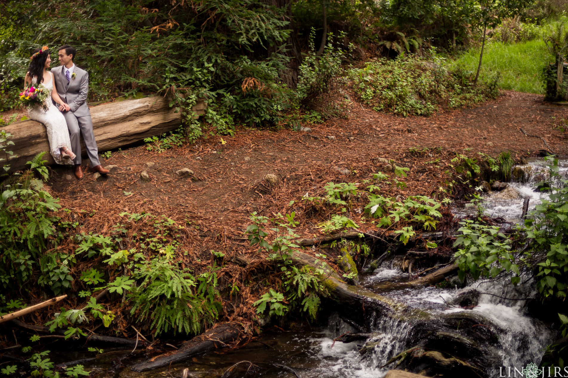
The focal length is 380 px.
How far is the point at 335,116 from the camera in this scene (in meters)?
9.39

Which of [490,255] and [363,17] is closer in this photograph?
[490,255]

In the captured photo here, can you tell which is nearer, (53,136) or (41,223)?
(41,223)

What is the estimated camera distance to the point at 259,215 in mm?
5354

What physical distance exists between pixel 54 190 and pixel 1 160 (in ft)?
2.43

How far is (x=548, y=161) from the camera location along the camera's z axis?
680cm

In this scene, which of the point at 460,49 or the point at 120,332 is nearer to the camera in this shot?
the point at 120,332

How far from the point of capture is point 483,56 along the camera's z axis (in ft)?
48.6

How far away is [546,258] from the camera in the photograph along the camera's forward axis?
3.63 meters

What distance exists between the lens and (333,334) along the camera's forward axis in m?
4.20

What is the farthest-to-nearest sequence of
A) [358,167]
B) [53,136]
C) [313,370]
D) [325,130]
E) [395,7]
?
[395,7], [325,130], [358,167], [53,136], [313,370]

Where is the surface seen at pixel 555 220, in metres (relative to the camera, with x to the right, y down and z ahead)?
(2.52, 0.29, 3.55)

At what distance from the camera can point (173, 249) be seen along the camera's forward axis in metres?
4.53

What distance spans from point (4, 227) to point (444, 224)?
548 cm

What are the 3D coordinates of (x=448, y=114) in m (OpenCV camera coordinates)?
(4.64, -2.11, 10.72)

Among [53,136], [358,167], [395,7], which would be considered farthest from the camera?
[395,7]

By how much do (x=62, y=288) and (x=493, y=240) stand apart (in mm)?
4944

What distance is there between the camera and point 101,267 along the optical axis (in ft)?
14.6

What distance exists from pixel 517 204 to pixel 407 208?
2054mm

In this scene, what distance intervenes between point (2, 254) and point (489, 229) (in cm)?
543

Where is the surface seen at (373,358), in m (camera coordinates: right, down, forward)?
(0.87, 1.65, 3.73)

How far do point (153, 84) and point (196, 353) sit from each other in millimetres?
4926

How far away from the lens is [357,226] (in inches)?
202
